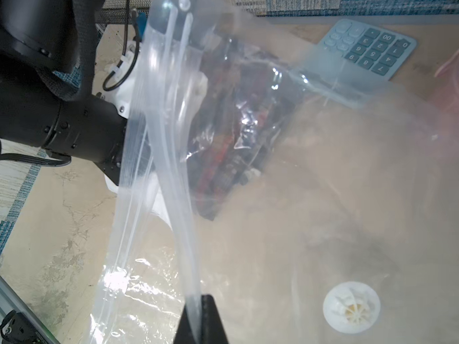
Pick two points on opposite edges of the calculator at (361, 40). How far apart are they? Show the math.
True span ~ 11.7 cm
Edges: (333, 27), (404, 61)
Apparent span = sqrt((404 - 333)**2 + (61 - 27)**2) = 79 px
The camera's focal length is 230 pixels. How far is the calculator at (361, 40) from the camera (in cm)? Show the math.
Distance from the camera = focal length * true span / apparent span = 230 * 11.7 / 79 = 34.1 cm
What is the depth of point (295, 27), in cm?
42.5
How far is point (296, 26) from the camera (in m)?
0.43
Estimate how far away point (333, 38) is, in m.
0.37
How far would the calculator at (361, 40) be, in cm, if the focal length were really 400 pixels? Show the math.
Distance from the camera = focal length * true span / apparent span = 400 * 11.7 / 79 = 59.2 cm
